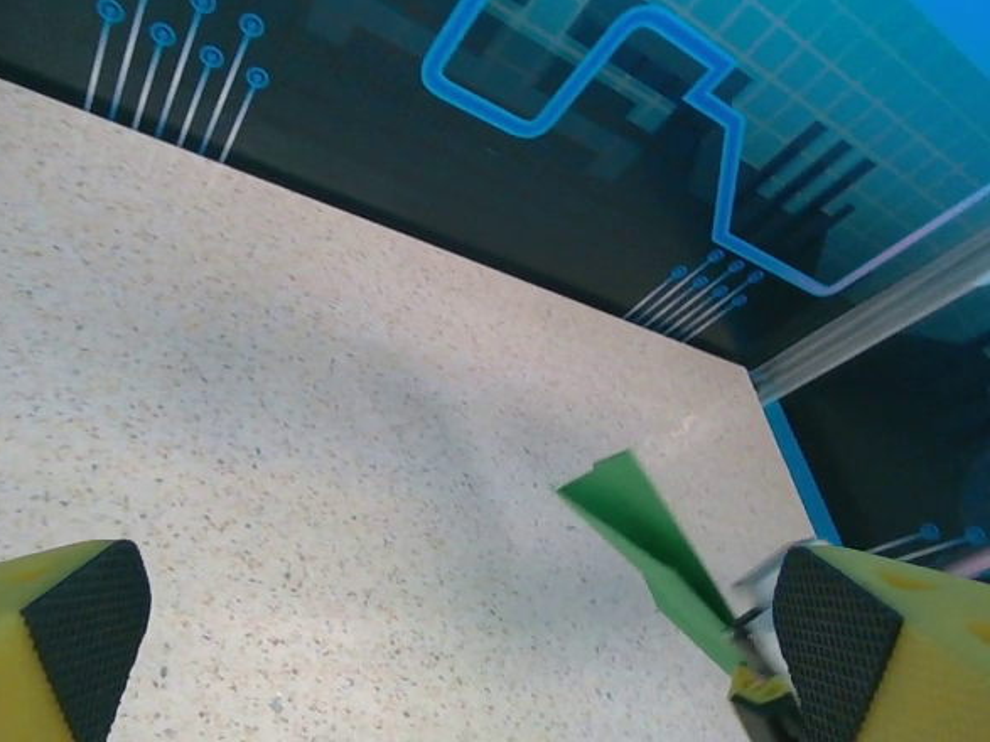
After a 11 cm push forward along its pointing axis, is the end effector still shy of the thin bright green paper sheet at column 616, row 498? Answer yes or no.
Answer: yes
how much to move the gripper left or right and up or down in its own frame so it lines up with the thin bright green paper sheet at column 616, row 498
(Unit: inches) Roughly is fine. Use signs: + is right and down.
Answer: (+4, +7)
